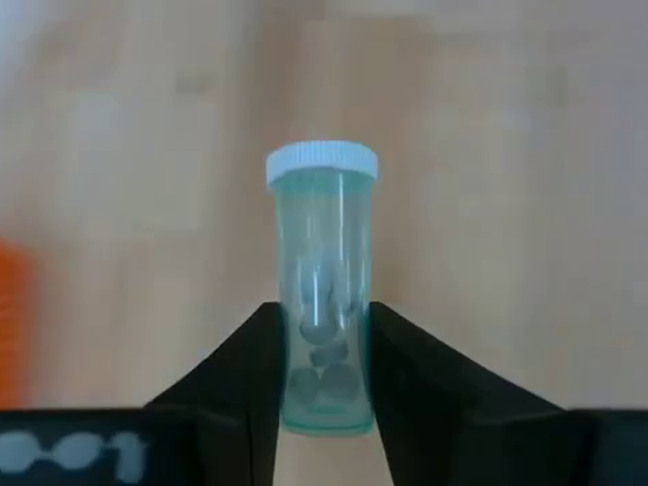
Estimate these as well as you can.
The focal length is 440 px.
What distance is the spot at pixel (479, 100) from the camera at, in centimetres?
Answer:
Roughly 17 cm from the viewpoint.
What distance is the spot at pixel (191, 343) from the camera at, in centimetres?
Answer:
Roughly 17 cm from the viewpoint.
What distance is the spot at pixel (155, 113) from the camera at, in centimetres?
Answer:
Roughly 20 cm from the viewpoint.
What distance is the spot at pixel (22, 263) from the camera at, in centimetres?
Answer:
Roughly 19 cm from the viewpoint.
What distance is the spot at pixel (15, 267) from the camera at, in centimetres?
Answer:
Roughly 19 cm from the viewpoint.
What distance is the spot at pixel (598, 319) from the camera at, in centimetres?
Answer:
Roughly 15 cm from the viewpoint.
